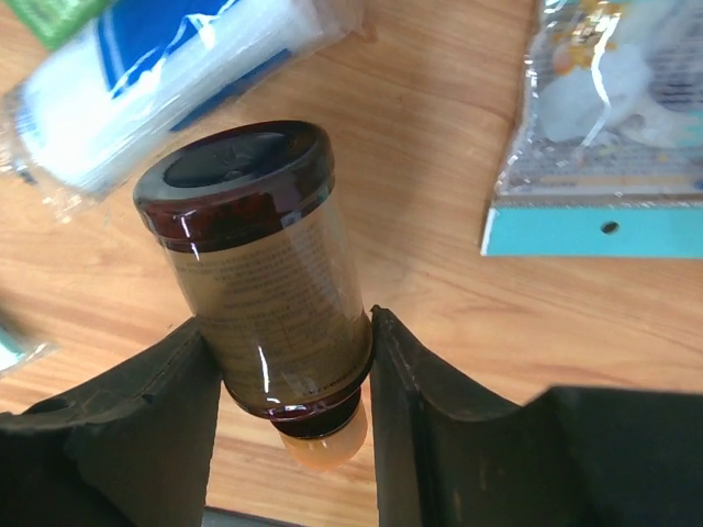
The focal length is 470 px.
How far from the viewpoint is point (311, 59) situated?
13.2cm

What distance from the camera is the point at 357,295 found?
0.405 ft

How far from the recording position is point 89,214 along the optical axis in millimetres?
158

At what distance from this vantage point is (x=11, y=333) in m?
0.185

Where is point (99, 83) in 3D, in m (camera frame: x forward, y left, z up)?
(0.105, 0.059, 0.042)

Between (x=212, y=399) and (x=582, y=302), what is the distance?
0.139 metres

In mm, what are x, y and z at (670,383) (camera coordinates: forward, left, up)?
(209, -133, -50)

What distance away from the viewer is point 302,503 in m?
0.264

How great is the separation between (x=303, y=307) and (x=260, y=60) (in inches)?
2.30

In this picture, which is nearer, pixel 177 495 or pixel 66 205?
pixel 177 495

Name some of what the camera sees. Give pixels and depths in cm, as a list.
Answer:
- orange cap (322, 444): 13.3 cm
- brown bottle (256, 254): 9.7 cm
- wrapped white roll (168, 78): 10.5 cm

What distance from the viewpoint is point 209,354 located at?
118 mm

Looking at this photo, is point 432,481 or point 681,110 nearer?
point 432,481

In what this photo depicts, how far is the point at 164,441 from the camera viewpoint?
0.277ft

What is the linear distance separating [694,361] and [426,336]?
10.9 cm

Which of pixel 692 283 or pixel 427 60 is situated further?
pixel 692 283

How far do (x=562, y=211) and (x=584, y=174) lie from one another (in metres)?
0.014

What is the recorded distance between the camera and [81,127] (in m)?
0.111
